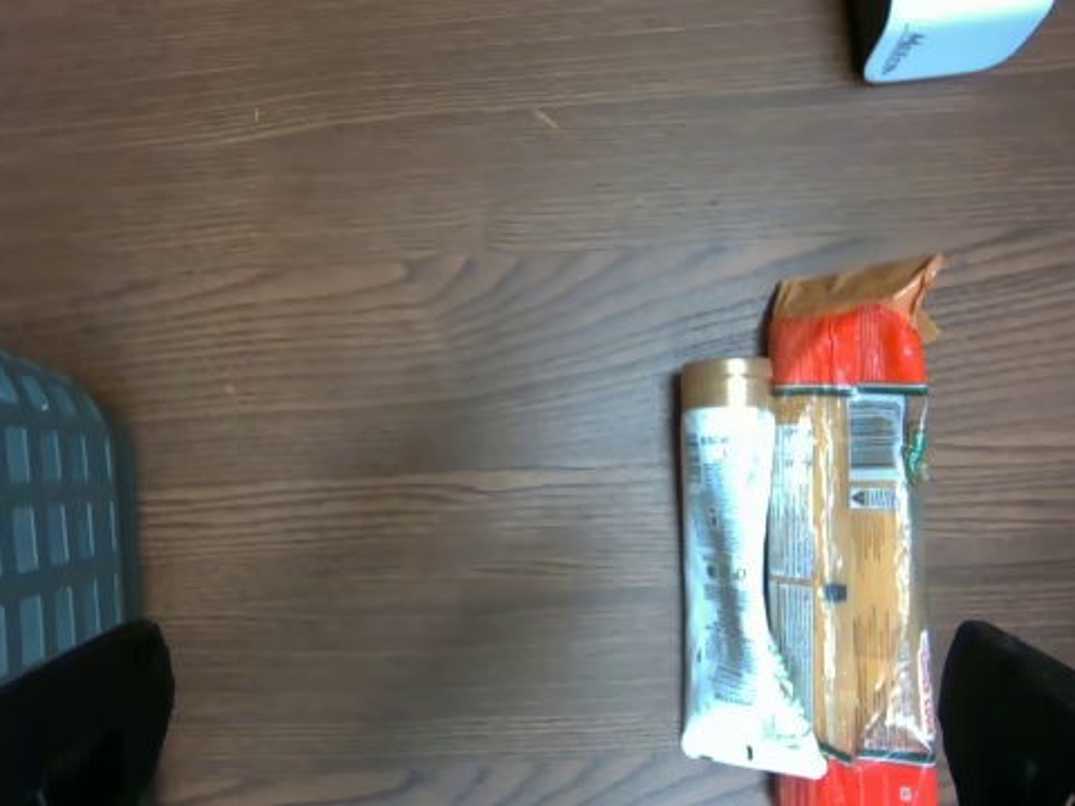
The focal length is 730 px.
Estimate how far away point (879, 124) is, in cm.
43.0
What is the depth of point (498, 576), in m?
0.408
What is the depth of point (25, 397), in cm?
31.1
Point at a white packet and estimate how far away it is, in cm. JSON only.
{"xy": [749, 728], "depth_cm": 36.0}
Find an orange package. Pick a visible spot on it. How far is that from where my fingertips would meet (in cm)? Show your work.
Where the fingertips would meet: at (538, 663), depth ≈ 9.5 cm
Orange package: at (852, 327), depth ≈ 37.0 cm
Ahead = object depth − fingertip depth = 37.0 − 9.5 = 27.5 cm
Right of the fingertips ≈ 15.7 cm
Down from the fingertips ≈ -7.4 cm
Distance = √(ahead² + right² + down²) = √(27.5² + 15.7² + (-7.4)²) = 32.5 cm
